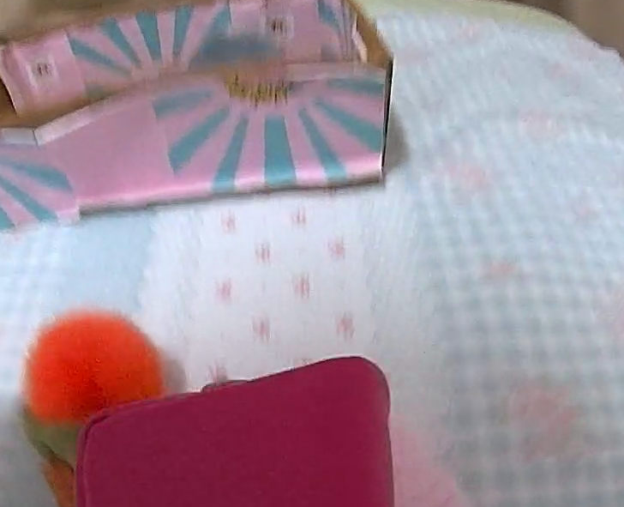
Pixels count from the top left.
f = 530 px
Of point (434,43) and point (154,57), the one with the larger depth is point (434,43).
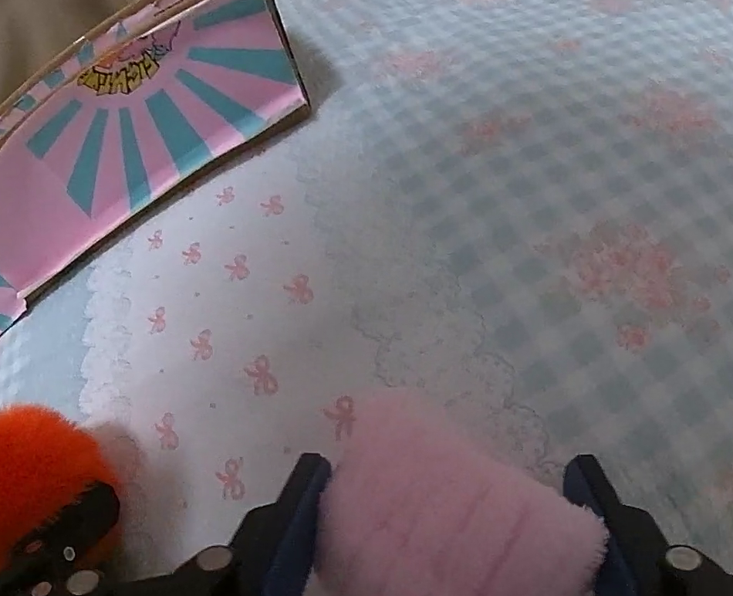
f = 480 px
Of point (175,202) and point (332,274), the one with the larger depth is point (175,202).
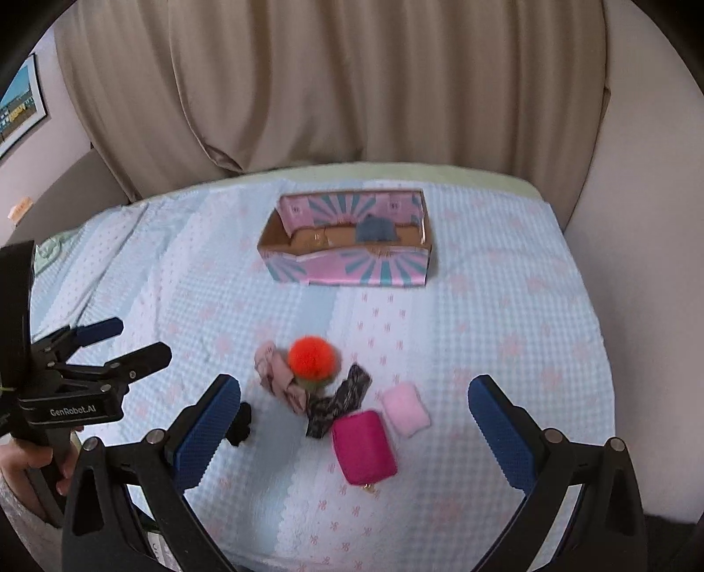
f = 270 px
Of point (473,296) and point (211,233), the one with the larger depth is point (211,233).
